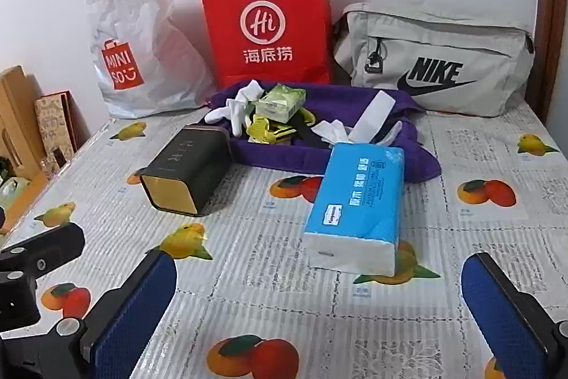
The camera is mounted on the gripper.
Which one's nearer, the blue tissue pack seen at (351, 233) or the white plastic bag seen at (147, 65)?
blue tissue pack
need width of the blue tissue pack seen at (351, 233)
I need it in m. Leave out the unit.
0.086
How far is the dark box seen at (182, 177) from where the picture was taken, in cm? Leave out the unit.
39.4
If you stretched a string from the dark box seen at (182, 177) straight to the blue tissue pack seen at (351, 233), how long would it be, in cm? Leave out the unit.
21.4
